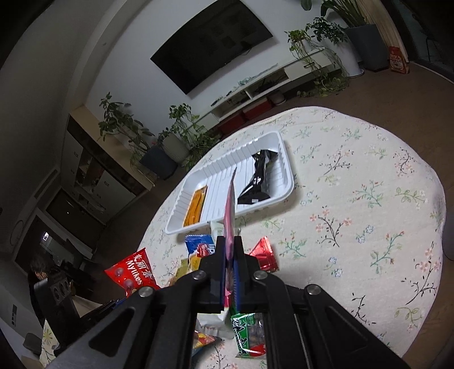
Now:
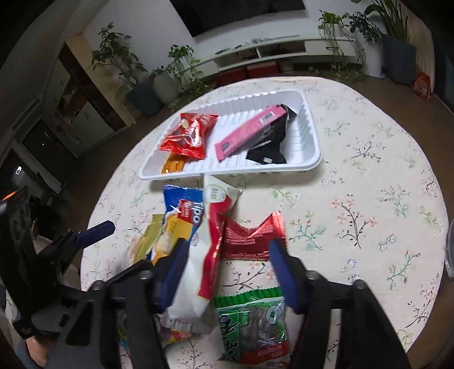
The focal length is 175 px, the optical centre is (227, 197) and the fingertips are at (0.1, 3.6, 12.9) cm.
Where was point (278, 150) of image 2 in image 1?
[260, 190]
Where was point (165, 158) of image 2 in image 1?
[184, 215]
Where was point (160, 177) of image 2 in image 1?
[182, 230]
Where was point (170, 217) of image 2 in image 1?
[192, 257]
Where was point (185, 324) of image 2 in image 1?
[212, 329]
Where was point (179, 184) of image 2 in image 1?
[197, 233]
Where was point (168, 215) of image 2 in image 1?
[190, 256]
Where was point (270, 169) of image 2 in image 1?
[259, 206]
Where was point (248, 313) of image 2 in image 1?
[253, 315]
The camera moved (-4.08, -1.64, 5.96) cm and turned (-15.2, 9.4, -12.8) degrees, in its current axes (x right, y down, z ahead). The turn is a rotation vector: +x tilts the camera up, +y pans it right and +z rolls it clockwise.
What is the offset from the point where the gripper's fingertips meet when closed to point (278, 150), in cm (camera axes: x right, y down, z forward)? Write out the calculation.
Match in image 1: (260, 190)
Lens distortion: small
Without the rotation = (260, 190) rotated by (15.2, -9.4, 12.8) degrees = (238, 147)
Parallax in x = 238 - 278 = -40 px
Pixels from centre = 238 - 227 = 11 px
Depth = (focal length * move right - pixels from centre * move ahead) / parallax = (175 * (-4.08) - 11 * 5.96) / (-40) = (-714 - 65.56) / (-40) = -779.56 / (-40) = 19.5 cm
Right of the camera: about 6.0 cm
Down from the camera: about -5.5 cm
From the fingertips = (right, down, depth) - fingertips = (6.0, -5.5, 19.5) - (0.1, 3.6, 12.9) = (5.9, -9.1, 6.6) cm
Between the fingers? no
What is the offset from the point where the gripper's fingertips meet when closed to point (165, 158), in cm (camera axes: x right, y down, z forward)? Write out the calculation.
Match in image 1: (184, 215)
Lens distortion: too large to triangulate
Estimated depth: about 30.8 cm
Right of the camera: about -11.6 cm
Down from the camera: about -7.3 cm
From the fingertips = (right, down, depth) - fingertips = (-11.6, -7.3, 30.8) - (0.1, 3.6, 12.9) = (-11.7, -10.9, 17.9) cm
Between the fingers? no
